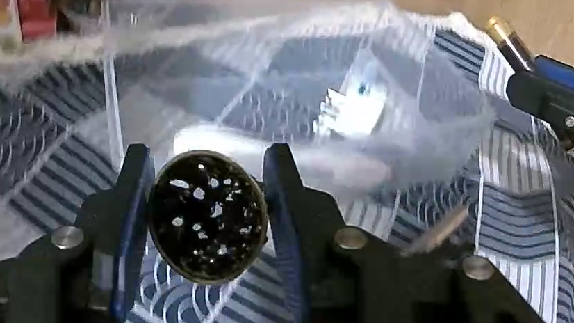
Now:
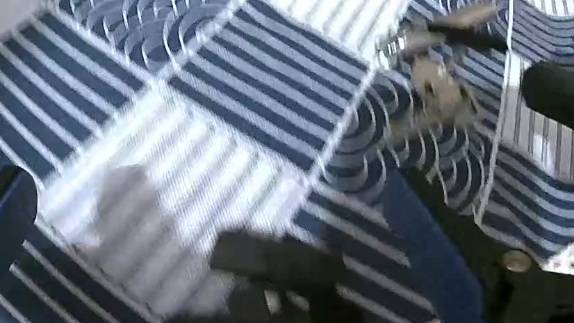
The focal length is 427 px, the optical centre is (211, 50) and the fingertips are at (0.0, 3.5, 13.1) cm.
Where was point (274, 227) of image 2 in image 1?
out of view
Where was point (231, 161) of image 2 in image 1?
out of view
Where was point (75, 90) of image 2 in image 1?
out of view
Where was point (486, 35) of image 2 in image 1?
[458, 243]
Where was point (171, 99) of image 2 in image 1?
out of view
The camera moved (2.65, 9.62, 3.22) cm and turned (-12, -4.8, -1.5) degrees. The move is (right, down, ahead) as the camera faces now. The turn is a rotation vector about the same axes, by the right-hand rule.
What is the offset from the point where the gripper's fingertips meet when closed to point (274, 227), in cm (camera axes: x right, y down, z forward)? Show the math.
Match in image 1: out of view, so can't triangulate
Estimated depth ≈ 14.0 cm
Right of the camera ≈ 2.2 cm
Down from the camera ≈ 6.3 cm
From the fingertips = (right, down, depth) − fingertips = (2.2, 6.3, 14.0) − (0.0, 3.5, 13.1) = (2.2, 2.8, 0.9) cm
Is that point where the fingertips would close? no
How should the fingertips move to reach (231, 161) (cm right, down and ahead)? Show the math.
Match in image 1: out of view, so can't triangulate
Estimated depth ≈ 15.7 cm
Right of the camera = (x − centre x) × depth ÷ focal length = (231 − 211) × 15.7 ÷ 427 = 0.7 cm
Down from the camera = (y − centre y) × depth ÷ focal length = (161 − 50) × 15.7 ÷ 427 = 4.1 cm
From the fingertips = (right, down, depth) − fingertips = (0.7, 4.1, 15.7) − (0.0, 3.5, 13.1) = (0.7, 0.6, 2.6) cm
Is that point where the fingertips would close? no
